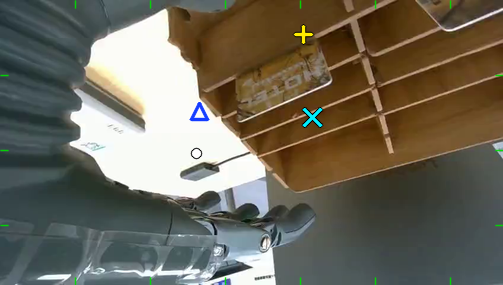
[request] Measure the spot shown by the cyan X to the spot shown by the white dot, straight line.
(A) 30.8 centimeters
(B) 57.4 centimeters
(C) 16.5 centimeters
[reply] A
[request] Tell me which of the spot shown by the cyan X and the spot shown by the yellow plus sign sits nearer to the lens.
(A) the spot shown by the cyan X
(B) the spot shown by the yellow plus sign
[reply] B
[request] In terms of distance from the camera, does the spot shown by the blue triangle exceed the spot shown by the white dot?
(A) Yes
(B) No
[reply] B
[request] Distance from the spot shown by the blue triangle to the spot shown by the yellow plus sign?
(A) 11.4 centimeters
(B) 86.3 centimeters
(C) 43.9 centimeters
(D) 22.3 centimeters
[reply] D
